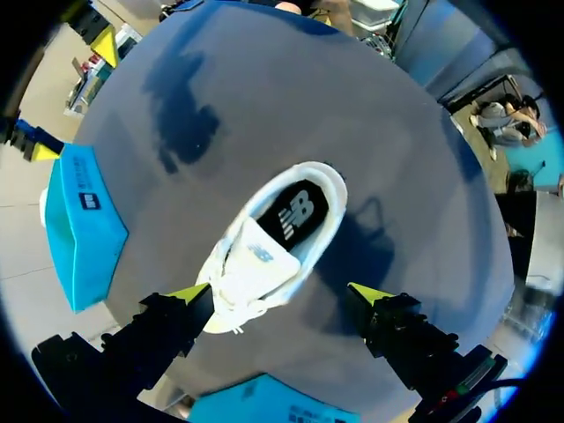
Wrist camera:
For the log: distance between the point at (284, 311) and the point at (425, 160)? (Unit: cm)
34.6
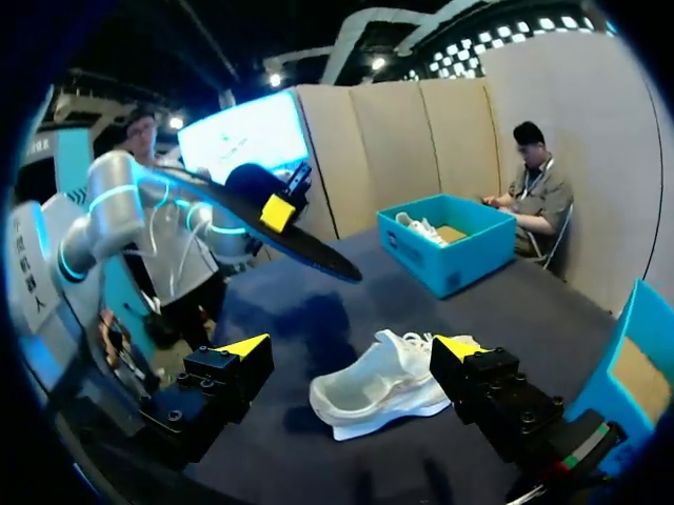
For the log: distance between the point at (232, 375) and the point at (304, 76)? (Unit: cm)
661.6
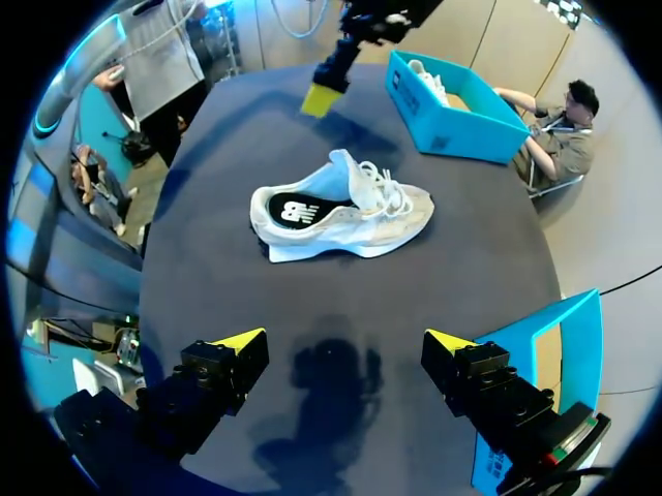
For the log: distance between the insole located at (299, 212) and the shoe located at (383, 222)? (Unit: cm)
11.9
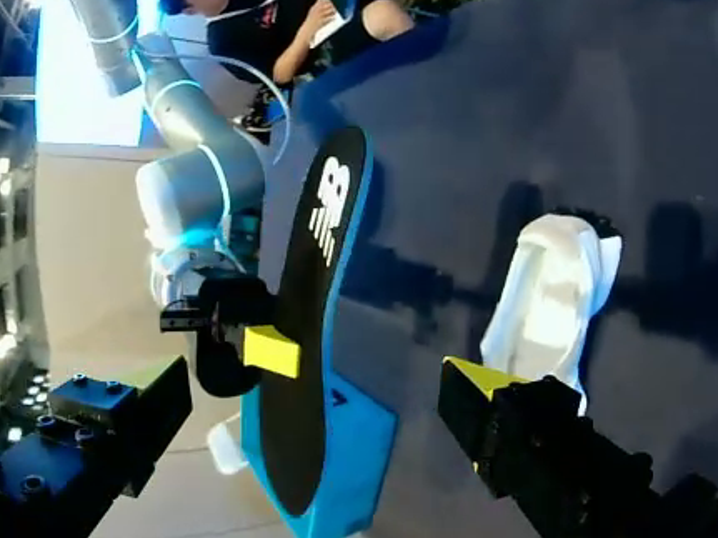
For the log: distance between the point at (92, 120) and the insole located at (312, 305)? (Unit: cm)
193.5
